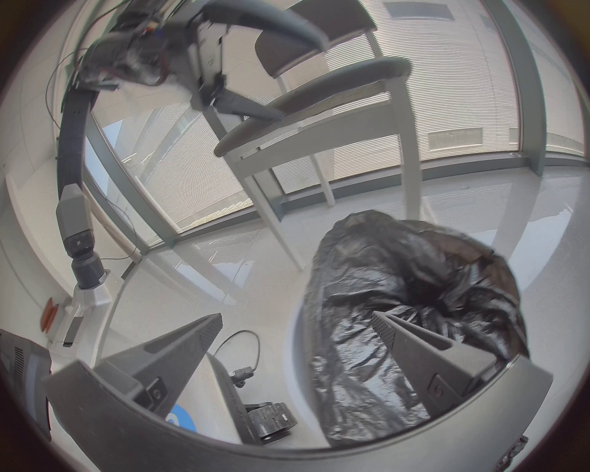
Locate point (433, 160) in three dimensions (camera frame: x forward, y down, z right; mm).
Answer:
(549, -352, 650)

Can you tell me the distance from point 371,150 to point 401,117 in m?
0.59

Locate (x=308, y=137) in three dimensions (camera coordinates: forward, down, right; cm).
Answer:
(21.6, -14.8, 2.1)

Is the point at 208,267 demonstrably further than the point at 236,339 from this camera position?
Yes

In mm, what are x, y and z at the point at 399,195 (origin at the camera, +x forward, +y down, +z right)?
(588, -172, 443)

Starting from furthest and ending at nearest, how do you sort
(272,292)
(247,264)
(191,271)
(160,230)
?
(160,230), (191,271), (247,264), (272,292)

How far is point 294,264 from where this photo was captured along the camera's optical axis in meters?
0.54

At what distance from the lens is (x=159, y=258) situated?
1407 millimetres

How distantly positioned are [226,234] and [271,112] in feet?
3.23

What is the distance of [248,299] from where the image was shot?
0.55 meters

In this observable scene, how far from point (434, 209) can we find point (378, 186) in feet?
0.88

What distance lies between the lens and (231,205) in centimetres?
104.4

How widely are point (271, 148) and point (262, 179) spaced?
523 mm

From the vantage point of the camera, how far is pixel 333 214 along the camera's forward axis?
69.2cm

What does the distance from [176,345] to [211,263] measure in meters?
0.92

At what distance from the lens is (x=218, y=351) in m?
0.43

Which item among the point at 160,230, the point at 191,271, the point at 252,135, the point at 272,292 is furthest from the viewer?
the point at 160,230

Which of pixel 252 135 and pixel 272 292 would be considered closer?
pixel 252 135

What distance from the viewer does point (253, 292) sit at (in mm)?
563

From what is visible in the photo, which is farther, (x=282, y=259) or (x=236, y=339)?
(x=282, y=259)

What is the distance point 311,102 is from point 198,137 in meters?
0.91

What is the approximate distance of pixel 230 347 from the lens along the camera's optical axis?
427 millimetres

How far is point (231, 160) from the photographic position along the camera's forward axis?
0.32m
